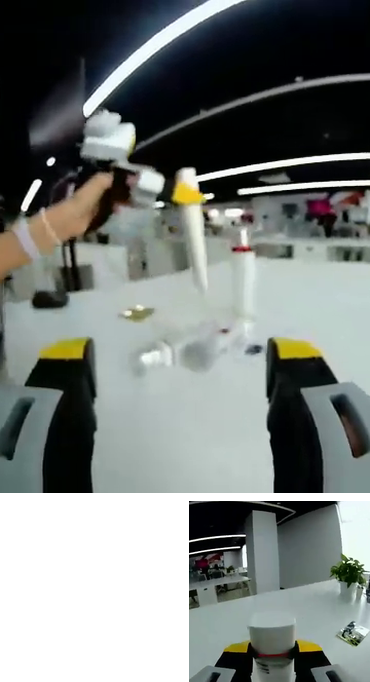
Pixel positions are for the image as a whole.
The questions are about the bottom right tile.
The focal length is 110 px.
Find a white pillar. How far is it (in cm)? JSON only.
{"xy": [262, 551], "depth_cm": 295.4}
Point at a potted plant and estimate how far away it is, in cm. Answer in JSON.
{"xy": [348, 572], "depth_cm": 77.1}
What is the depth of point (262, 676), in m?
0.095
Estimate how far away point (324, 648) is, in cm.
32.8
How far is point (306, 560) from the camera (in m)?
2.921
